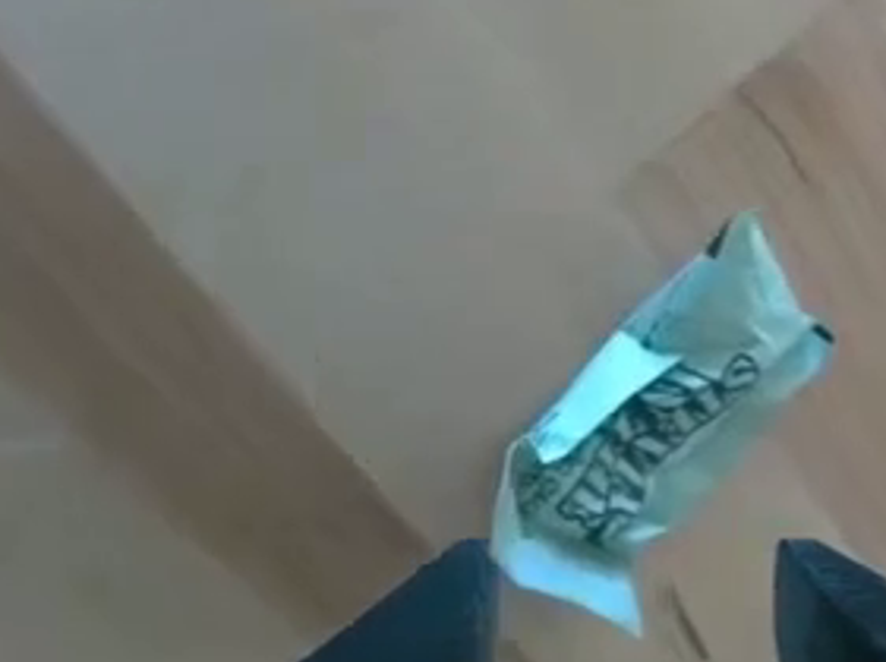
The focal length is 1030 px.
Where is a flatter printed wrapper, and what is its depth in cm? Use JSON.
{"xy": [717, 348], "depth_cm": 12.5}
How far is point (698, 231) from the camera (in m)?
0.13
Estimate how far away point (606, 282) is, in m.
0.12
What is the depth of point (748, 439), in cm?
13.1
